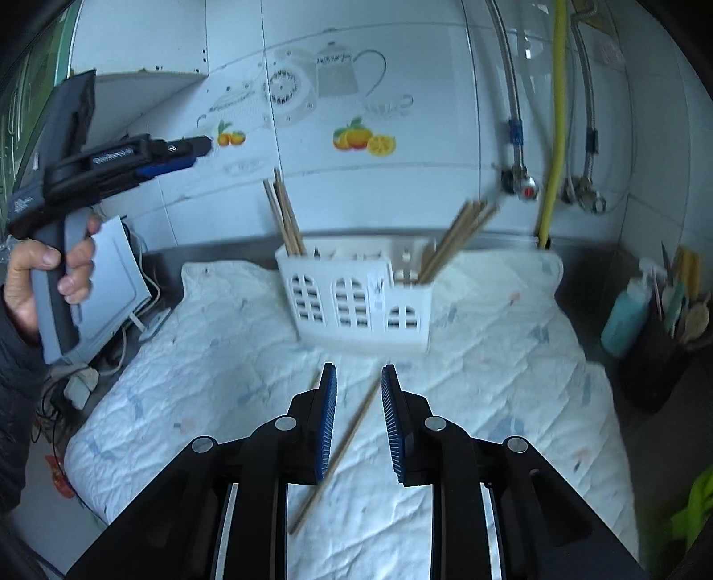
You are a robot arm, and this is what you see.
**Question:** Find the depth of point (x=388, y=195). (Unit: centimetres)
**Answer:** 42.4 centimetres.

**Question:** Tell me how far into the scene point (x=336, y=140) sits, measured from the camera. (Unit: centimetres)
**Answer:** 38.4 centimetres.

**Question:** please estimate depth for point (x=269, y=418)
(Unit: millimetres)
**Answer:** 294 millimetres.

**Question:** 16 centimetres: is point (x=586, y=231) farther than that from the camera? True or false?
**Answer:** True.

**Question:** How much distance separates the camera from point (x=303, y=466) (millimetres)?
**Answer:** 65 millimetres.

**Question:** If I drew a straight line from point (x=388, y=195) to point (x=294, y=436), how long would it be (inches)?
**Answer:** 16.4 inches.

